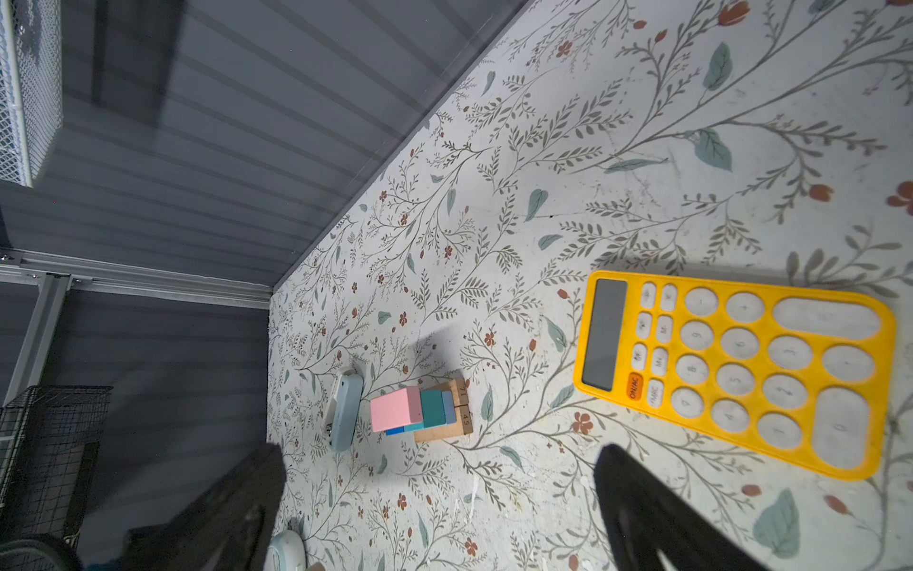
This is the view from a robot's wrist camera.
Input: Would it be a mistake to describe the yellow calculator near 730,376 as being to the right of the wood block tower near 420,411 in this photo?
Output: No.
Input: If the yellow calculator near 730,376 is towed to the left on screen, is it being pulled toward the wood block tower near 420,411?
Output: Yes.
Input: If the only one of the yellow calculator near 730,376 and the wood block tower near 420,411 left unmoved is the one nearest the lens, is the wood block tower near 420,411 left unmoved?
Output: No.
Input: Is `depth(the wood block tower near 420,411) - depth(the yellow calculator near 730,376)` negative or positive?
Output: Positive.
